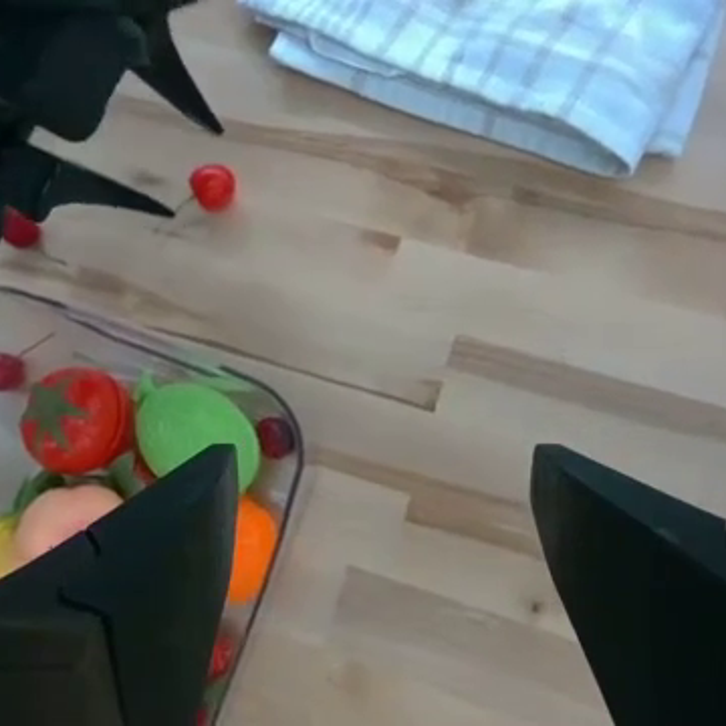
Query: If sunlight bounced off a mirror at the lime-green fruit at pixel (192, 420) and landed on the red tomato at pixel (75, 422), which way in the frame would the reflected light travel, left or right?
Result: Left
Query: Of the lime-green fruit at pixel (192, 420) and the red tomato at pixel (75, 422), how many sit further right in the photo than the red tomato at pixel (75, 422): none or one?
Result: One
